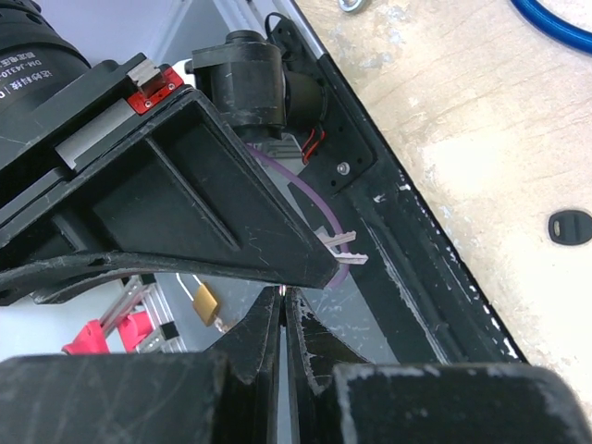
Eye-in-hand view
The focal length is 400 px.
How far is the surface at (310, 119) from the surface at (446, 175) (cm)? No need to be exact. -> Approx. 15 cm
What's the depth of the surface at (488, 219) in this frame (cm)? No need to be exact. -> Approx. 34 cm
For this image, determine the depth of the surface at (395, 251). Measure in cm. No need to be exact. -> Approx. 40 cm
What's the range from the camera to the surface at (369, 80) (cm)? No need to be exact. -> Approx. 40 cm
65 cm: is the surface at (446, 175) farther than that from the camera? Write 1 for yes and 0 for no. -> 0
